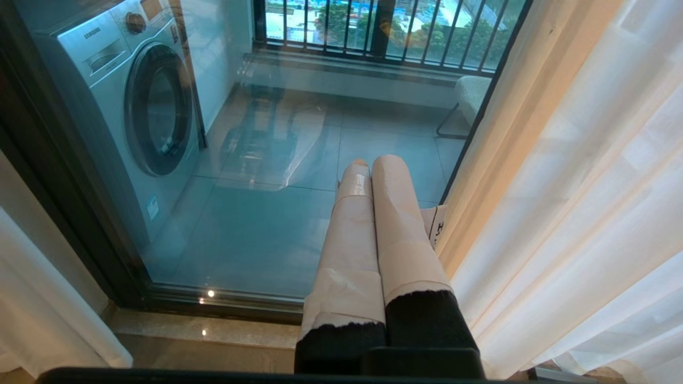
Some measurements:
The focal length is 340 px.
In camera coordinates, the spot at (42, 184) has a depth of 0.745 m.
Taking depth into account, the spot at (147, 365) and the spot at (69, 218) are 0.519 m apart.
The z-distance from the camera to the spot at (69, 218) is 0.824 m.
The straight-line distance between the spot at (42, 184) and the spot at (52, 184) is 0.022 m.
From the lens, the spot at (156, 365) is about 1.051 m away.
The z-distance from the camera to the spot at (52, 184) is 0.746 m.
